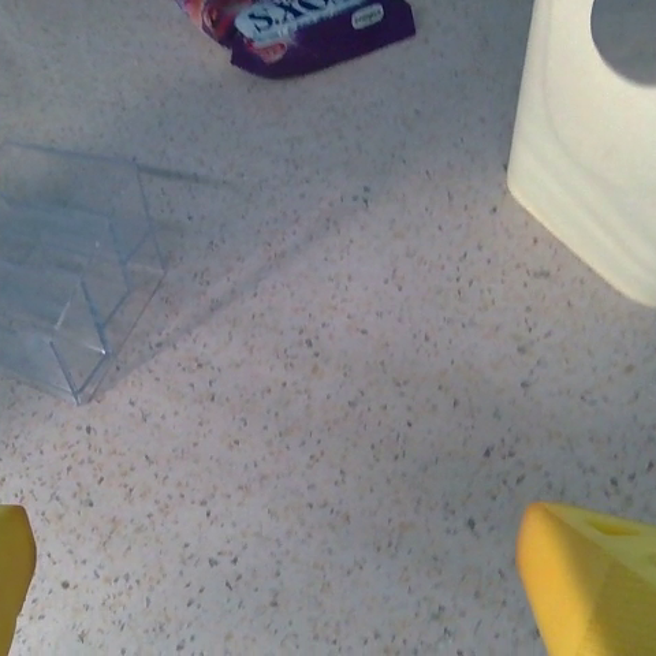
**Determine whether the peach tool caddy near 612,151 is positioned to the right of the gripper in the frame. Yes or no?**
yes

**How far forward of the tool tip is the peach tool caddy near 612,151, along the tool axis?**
152 millimetres

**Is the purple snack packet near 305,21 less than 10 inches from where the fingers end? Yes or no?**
no

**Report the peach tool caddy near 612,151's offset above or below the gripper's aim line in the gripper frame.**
up by 44 millimetres

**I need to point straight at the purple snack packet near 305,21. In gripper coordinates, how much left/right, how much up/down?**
right by 23 millimetres / up by 102 millimetres

